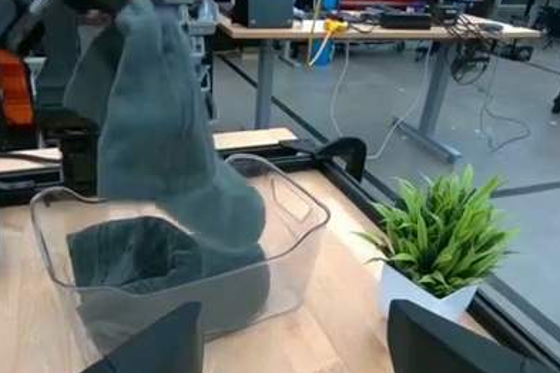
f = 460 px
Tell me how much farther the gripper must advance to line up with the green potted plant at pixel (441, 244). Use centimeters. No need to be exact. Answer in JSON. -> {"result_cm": 27}
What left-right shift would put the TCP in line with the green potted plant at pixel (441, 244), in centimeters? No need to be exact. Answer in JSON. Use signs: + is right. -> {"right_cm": 15}
